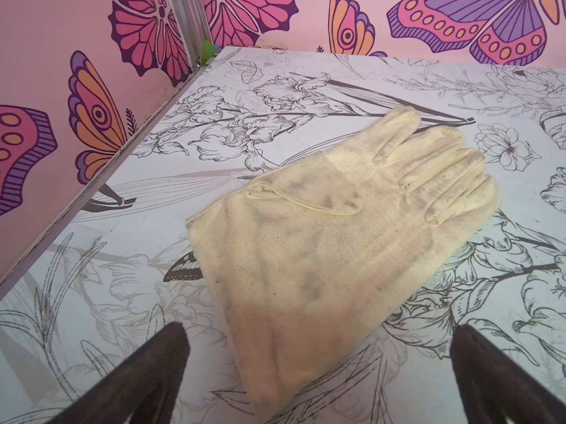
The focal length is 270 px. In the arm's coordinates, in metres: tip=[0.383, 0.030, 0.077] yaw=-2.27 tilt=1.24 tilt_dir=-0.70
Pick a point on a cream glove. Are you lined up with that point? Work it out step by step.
Cream glove: at (344, 220)
Going straight down, the gripper lands at: (321, 382)
Error right in the image ~ 0.017 m
Error up in the image ~ 0.093 m
Image right, in the arm's axes = (cos(yaw), sin(yaw)) = (cos(-2.27), sin(-2.27)) = (-0.644, -0.765)
Image up, in the arm's axes = (-sin(yaw), cos(yaw)) = (0.765, -0.644)
Move = error right * image right + error up * image up = 0.017 * (-0.644, -0.765) + 0.093 * (0.765, -0.644) = (0.060, -0.073) m
New position = tip + move = (0.383, 0.030) + (0.060, -0.073) = (0.443, -0.043) m
Distance to move = sqrt(0.060**2 + (-0.073)**2) = 0.094 m
Lined up (within 0.02 m)? 0.094 >= 0.02, so no
